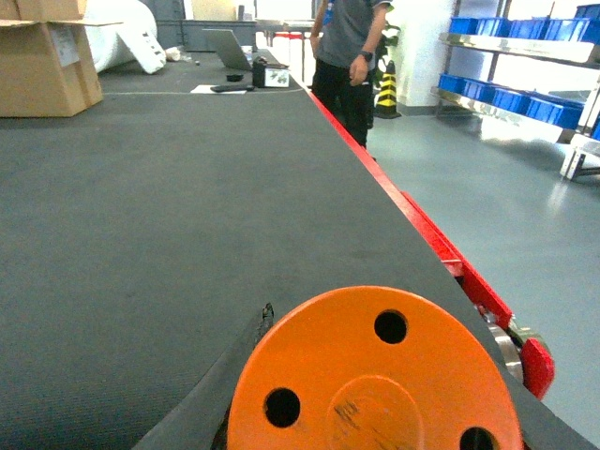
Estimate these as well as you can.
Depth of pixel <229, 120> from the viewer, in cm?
112.8 centimetres.
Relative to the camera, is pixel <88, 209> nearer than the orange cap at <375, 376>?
No.
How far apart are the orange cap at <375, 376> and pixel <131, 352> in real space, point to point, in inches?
14.4 inches.
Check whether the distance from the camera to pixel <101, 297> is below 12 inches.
No.
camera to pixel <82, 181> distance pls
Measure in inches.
28.5 inches.
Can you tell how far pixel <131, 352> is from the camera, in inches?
14.6 inches.
